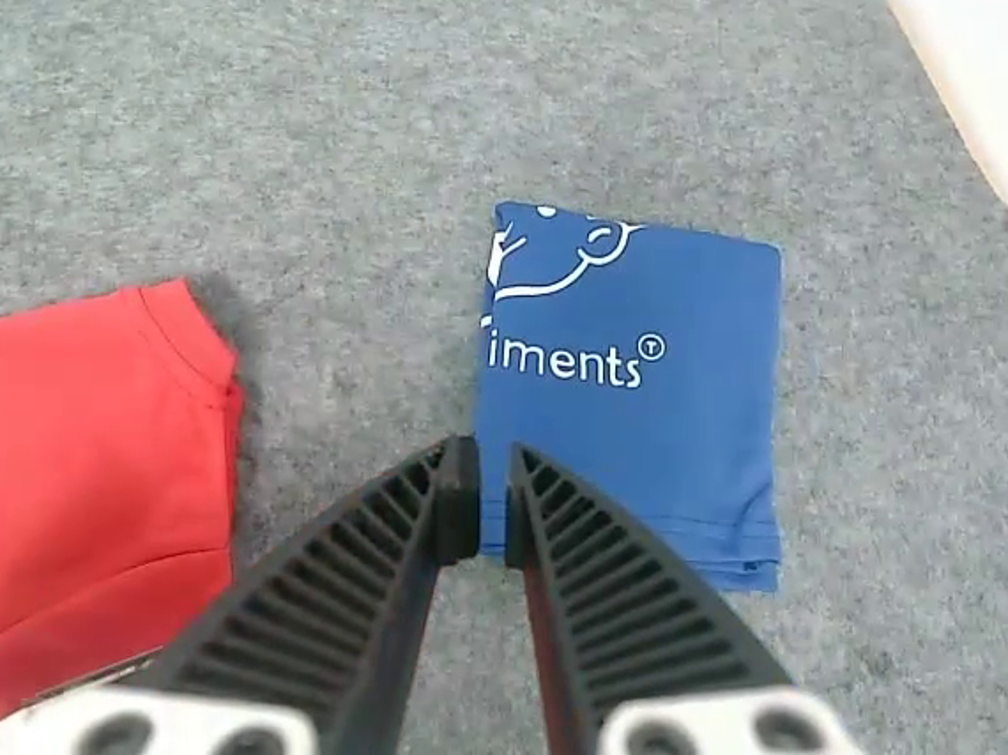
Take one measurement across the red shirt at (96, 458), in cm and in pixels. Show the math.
Real size ≈ 14.4 cm
Opposite edges: (96, 297), (96, 669)
Size in the image = 669 − 297 = 372 px
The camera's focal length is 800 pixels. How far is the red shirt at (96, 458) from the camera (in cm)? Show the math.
Depth = focal length × real size ÷ size in the image = 800 × 14.4 ÷ 372 = 31.0 cm
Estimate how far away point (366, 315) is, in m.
0.372
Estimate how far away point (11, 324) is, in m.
0.323
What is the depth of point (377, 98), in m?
0.414
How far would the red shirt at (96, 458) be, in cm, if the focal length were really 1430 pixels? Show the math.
Depth = focal length × real size ÷ size in the image = 1430 × 14.4 ÷ 372 = 55.4 cm
